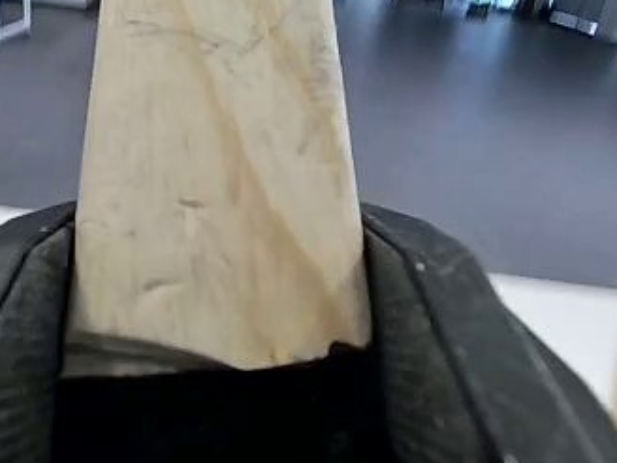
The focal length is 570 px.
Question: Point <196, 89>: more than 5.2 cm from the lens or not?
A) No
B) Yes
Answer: B

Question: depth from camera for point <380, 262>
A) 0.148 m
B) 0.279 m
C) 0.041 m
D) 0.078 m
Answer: D

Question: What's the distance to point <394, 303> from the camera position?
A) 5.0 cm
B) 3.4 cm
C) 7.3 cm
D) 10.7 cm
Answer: C

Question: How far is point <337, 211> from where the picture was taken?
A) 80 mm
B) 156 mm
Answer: A

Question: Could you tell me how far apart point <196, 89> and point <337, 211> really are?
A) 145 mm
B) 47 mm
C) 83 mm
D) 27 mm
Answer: D

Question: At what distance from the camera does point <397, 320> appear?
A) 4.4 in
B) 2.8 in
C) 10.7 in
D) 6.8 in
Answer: B

